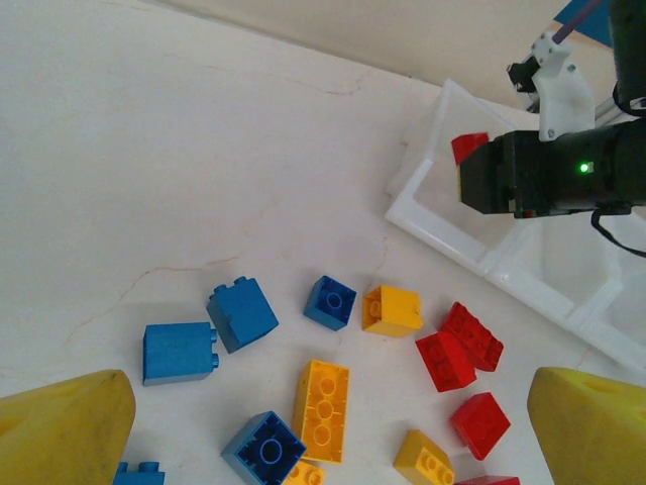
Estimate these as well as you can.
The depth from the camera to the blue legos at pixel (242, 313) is 0.267 meters.
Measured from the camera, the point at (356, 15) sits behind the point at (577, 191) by 0.202 meters.
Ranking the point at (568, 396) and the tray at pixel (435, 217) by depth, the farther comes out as the tray at pixel (435, 217).
